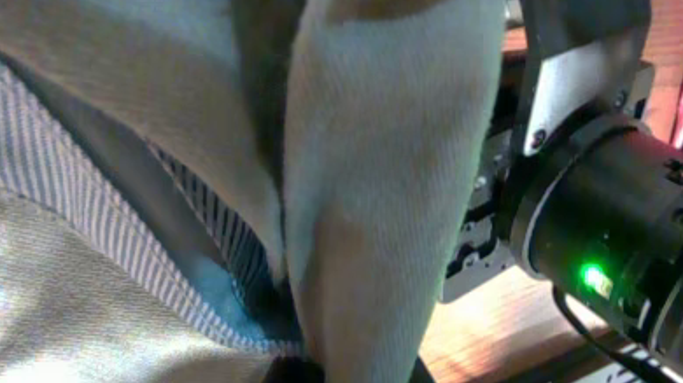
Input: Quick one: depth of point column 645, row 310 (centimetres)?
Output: About 14.8 centimetres
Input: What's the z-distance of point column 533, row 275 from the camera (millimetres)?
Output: About 184 millimetres
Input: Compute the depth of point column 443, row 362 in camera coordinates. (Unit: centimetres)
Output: About 39.3 centimetres
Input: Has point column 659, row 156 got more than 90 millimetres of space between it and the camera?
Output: Yes
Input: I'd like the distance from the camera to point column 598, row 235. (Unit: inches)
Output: About 6.2 inches
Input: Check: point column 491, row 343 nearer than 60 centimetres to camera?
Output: Yes
